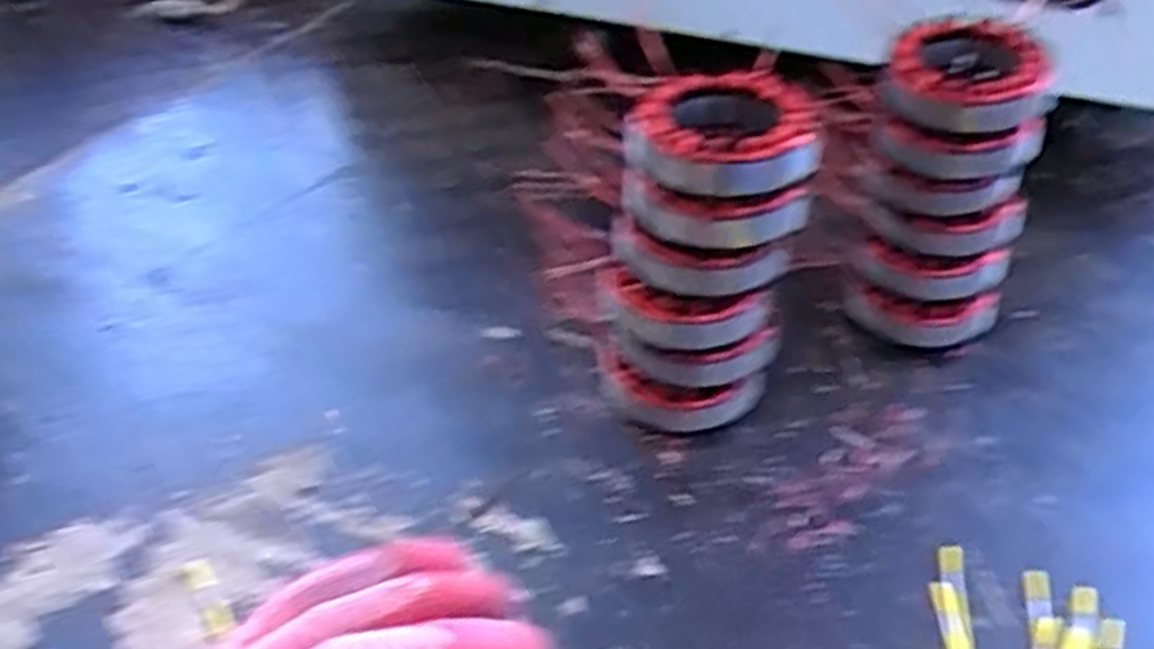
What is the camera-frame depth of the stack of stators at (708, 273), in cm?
51.5
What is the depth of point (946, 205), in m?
0.54
